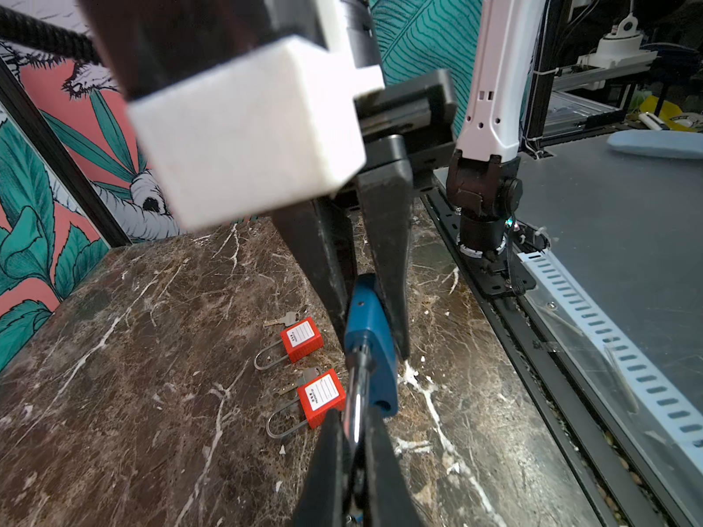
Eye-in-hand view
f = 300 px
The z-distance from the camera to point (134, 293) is 54.2 centimeters.
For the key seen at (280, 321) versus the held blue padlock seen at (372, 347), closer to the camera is the held blue padlock.
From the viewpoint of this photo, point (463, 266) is 45.0 centimeters away.
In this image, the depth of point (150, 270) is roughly 58.8 centimeters.
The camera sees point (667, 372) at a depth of 29.1 centimeters.
